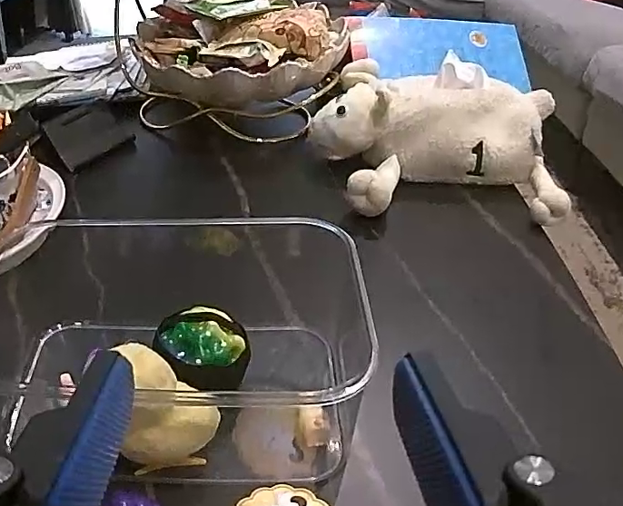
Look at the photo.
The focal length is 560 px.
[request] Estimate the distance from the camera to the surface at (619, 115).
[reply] Maybe 105.8 centimetres.
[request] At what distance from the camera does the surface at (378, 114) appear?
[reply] Estimated at 56.9 centimetres.
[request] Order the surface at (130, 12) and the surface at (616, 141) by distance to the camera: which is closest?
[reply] The surface at (616, 141), I think.
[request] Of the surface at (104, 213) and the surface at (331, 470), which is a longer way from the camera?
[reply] Looks like the surface at (104, 213).
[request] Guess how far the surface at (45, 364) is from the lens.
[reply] Its depth is about 37.2 centimetres.
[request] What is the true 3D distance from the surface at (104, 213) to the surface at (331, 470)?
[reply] approx 34.8 centimetres
